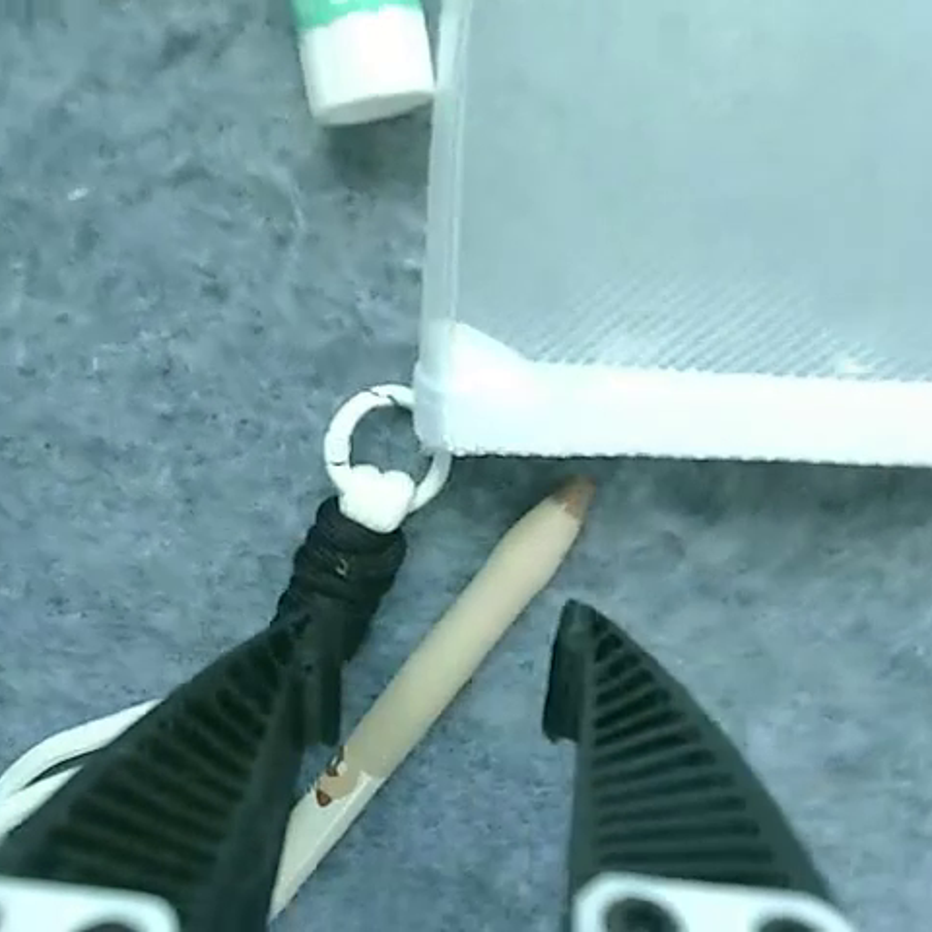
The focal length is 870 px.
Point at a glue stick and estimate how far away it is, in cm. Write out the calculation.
Pixel: (367, 68)
Endpoints: (302, 65), (427, 47)
Span in pixels = √((427 - 302)² + (65 - 47)²) = 126 px
True span ≈ 2.0 cm
Distance from the camera = focal length × true span / span in pixels = 870 × 2.0 / 126 = 13.8 cm
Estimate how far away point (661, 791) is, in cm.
9.0
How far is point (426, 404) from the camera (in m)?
0.142
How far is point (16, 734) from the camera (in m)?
0.176
